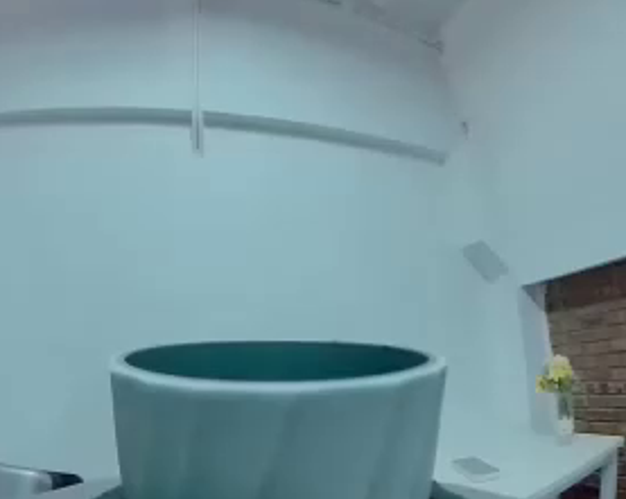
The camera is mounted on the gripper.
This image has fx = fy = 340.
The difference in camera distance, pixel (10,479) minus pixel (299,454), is 0.06 metres.
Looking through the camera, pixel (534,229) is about 1.44 metres away.
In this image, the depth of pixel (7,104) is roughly 1.04 metres.
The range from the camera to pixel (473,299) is 1.57 metres.
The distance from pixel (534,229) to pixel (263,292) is 1.24 metres.
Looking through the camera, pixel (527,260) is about 1.47 metres away.
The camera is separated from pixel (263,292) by 1.21 metres.
